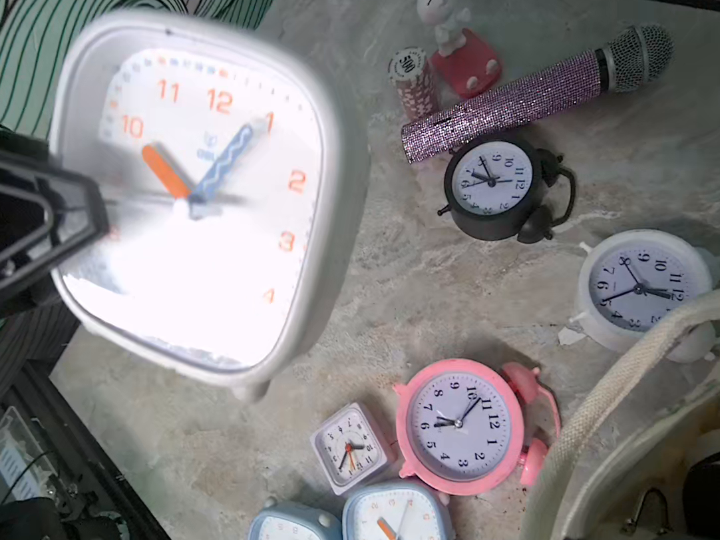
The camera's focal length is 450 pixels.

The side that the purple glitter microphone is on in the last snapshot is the right.
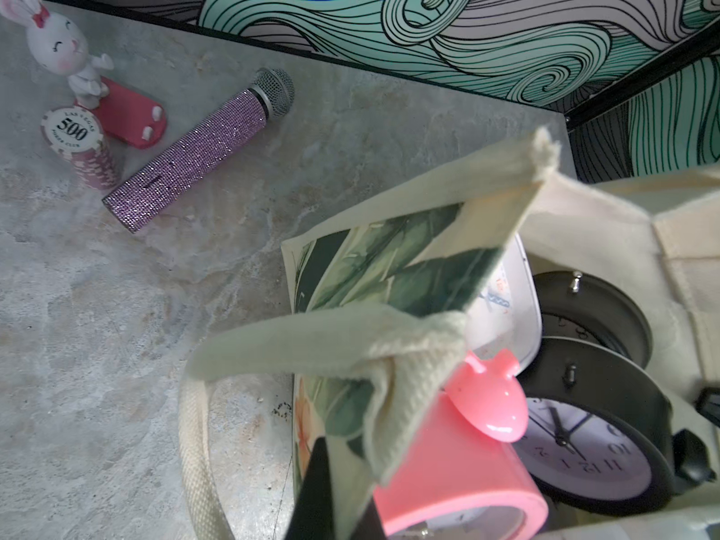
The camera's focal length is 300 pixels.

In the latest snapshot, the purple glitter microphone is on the left.
